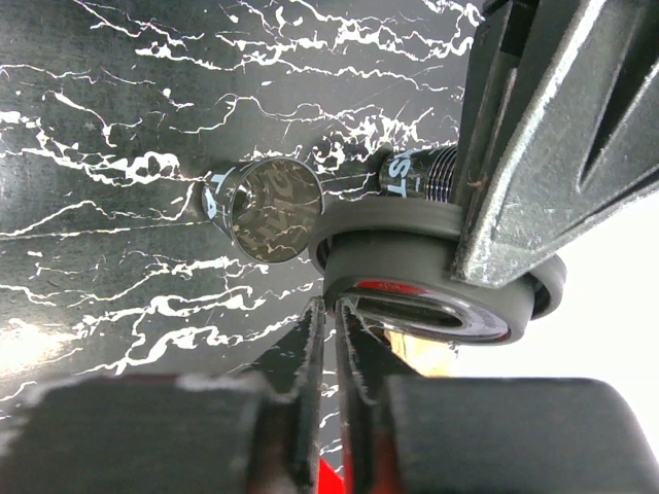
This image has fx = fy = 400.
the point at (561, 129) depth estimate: 91 mm
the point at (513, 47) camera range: 115 mm
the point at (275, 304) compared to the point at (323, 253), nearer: The point at (323, 253)
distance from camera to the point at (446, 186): 415 mm
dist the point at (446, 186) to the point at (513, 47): 308 mm
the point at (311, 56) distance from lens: 410 mm
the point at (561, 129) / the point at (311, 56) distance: 370 mm
